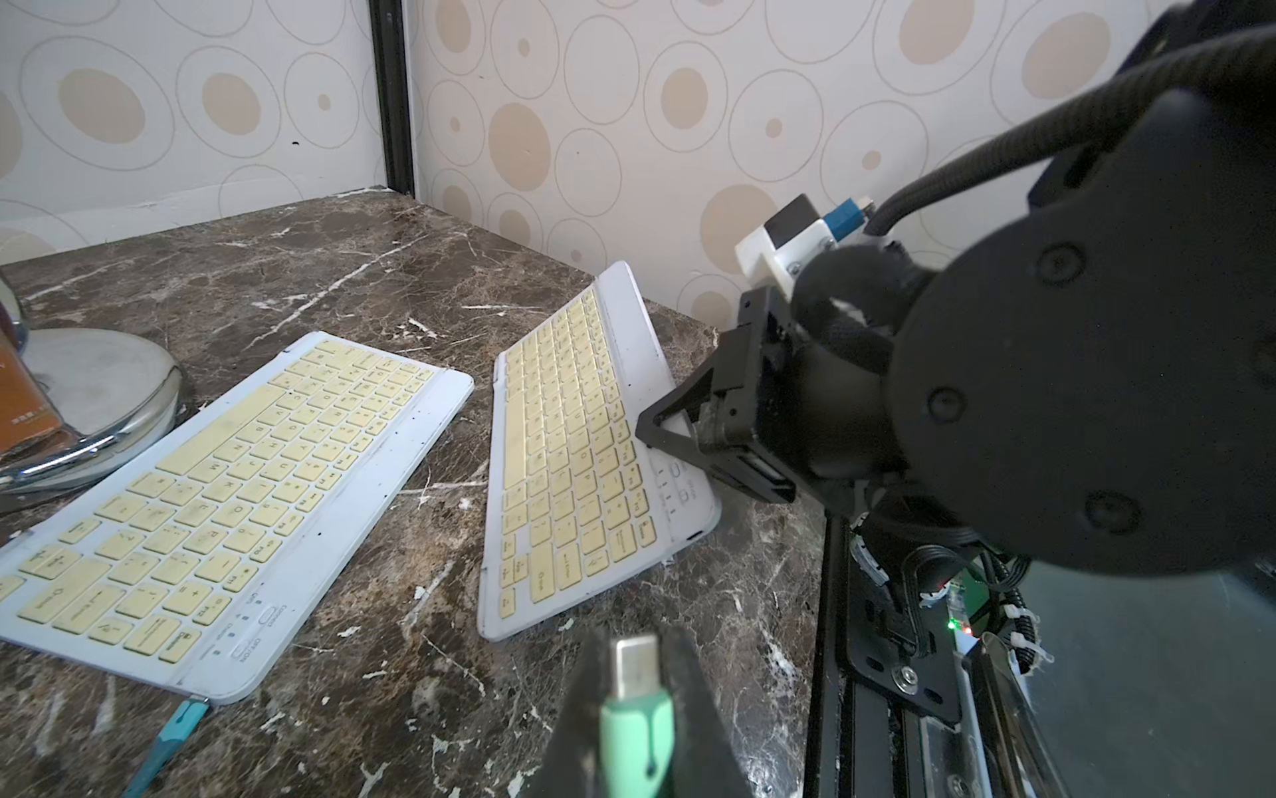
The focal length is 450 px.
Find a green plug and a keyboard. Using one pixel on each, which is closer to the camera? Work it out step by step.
Green plug: pixel (635, 719), depth ≈ 6.6 cm
Keyboard: pixel (170, 580), depth ≈ 22.8 cm
Comparison: 6.6 < 22.8
Closer: green plug
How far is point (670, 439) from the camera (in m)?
0.236
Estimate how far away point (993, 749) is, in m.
0.239
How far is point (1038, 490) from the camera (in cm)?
7.6
